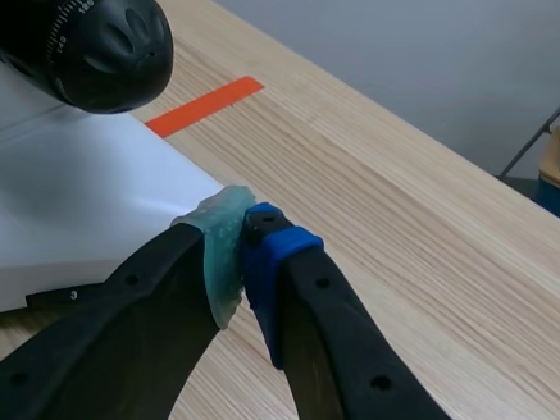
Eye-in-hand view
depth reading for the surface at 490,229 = 337 millimetres
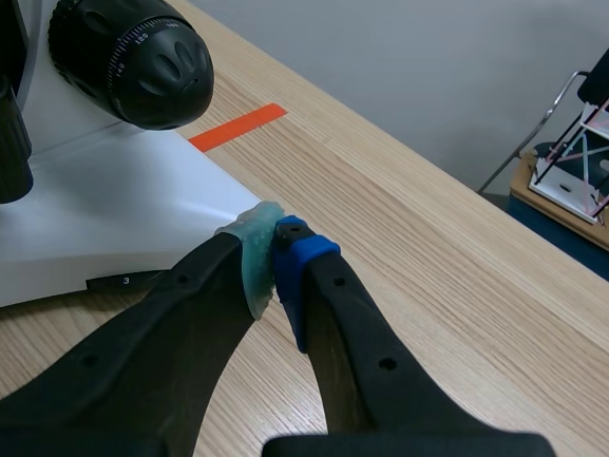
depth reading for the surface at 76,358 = 68 millimetres
